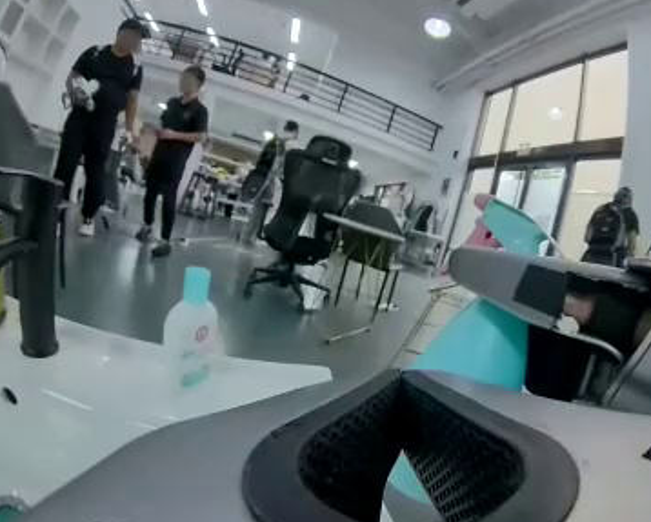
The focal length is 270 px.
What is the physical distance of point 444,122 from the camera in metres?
5.646

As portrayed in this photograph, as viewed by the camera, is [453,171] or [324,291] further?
[453,171]

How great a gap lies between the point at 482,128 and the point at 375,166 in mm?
2590

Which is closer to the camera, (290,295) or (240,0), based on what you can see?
(290,295)

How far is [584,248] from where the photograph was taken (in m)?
2.481

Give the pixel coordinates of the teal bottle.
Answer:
(464,341)

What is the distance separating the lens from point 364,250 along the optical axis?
1715 mm

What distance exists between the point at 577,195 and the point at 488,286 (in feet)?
13.827

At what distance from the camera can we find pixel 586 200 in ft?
8.230

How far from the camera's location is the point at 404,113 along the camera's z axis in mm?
5583

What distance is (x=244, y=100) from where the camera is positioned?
4.898 metres

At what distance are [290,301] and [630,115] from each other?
13.313ft

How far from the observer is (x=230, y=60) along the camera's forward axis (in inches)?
193.33

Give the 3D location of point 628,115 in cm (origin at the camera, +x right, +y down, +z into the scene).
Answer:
(331.5, -163.3, 164.4)

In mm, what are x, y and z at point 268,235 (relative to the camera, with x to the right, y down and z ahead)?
(-364, -157, 1766)

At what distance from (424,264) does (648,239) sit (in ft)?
11.936

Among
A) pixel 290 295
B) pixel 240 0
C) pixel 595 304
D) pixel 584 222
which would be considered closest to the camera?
pixel 595 304

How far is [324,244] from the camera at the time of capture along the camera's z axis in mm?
1770
